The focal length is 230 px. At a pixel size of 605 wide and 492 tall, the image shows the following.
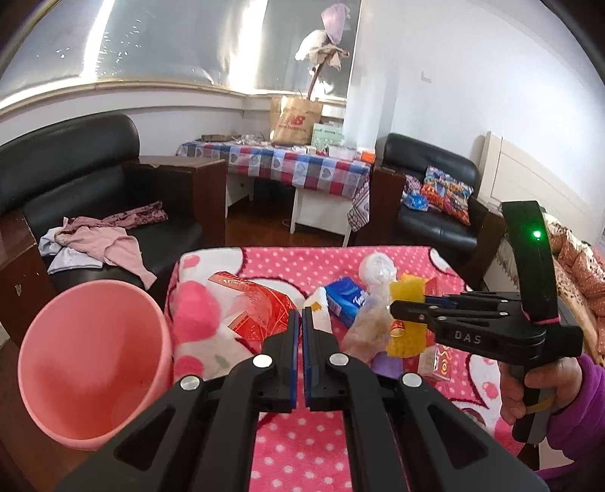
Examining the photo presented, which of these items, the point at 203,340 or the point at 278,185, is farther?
the point at 278,185

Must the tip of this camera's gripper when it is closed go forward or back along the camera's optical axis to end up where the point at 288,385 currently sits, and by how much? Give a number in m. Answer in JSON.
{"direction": "back", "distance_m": 0.060}

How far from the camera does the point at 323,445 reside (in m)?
0.15

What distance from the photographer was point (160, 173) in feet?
2.34

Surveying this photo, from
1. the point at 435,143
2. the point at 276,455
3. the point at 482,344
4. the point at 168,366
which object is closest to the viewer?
the point at 482,344

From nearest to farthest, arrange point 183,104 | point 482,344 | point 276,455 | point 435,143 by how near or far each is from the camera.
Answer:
1. point 482,344
2. point 276,455
3. point 183,104
4. point 435,143

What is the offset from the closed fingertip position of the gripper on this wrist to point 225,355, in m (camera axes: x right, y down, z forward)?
(-0.078, 0.069, 0.090)

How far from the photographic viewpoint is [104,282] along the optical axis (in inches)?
8.86

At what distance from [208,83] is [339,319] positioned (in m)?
1.88

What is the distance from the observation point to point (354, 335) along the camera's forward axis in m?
0.23

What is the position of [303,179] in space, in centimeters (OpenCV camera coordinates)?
(1.7, -44.1, 129.1)

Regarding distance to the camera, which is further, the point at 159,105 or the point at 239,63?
the point at 239,63

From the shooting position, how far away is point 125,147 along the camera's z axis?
768 mm

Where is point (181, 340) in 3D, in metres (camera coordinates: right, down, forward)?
(-0.127, 0.088, 0.214)

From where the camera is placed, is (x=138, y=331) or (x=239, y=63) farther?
(x=239, y=63)

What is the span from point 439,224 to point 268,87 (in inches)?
71.70

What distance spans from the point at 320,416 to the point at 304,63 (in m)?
2.27

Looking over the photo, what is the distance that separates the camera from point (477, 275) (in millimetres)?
1155

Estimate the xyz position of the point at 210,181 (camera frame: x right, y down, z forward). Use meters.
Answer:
(-0.321, -0.266, 0.751)

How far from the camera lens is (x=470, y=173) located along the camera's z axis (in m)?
1.35

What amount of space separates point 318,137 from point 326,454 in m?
1.63

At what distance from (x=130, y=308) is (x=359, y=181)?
1214 mm

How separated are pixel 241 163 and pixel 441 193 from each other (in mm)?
1268

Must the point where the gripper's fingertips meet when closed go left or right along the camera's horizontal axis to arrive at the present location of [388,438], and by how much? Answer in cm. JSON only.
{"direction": "right", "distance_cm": 2.2}

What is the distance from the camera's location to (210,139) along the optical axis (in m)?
1.51

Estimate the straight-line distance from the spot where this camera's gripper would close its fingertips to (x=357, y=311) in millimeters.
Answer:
162

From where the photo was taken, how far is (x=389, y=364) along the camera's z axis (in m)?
0.21
